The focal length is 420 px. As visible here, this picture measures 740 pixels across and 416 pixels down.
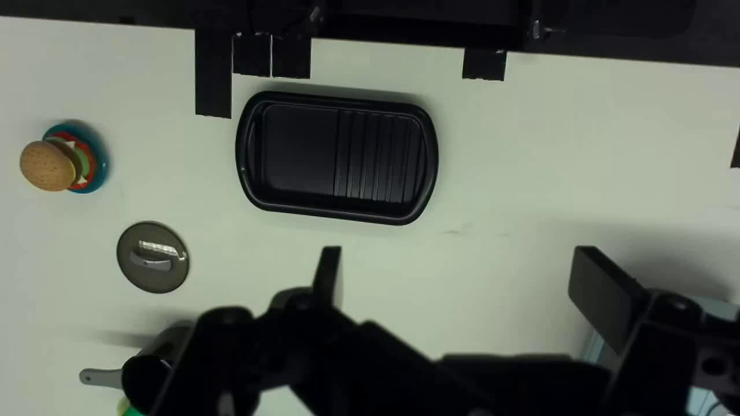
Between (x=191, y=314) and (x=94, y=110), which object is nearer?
(x=94, y=110)

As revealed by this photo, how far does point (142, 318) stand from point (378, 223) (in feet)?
1.33

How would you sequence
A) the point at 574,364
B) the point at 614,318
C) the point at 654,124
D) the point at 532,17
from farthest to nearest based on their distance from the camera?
1. the point at 654,124
2. the point at 532,17
3. the point at 614,318
4. the point at 574,364

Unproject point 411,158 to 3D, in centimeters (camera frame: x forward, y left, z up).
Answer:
(55.7, -5.3, 6.7)

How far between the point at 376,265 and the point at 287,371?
49.6 cm

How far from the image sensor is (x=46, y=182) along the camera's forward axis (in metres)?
0.55

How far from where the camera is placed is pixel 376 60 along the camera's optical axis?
1.766 feet

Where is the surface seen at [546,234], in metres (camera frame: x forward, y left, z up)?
(0.576, -0.237, -0.034)

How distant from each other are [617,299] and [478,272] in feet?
1.57

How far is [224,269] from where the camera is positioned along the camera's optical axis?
2.061 ft

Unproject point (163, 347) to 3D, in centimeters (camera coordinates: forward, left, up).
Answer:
(60.3, 29.6, -19.7)

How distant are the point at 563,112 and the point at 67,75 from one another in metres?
0.66

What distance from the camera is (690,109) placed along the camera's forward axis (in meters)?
0.52

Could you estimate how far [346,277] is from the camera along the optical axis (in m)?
0.62

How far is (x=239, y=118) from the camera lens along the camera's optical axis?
1.871ft

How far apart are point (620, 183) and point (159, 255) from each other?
2.133 feet

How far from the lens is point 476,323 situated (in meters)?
0.62

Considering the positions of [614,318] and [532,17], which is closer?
[614,318]

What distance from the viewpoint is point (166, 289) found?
0.65 metres

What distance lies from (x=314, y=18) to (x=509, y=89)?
0.840 feet

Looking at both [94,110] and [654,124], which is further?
[94,110]

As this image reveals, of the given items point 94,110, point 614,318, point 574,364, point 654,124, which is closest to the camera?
point 574,364

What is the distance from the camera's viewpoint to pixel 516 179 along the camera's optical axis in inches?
22.05
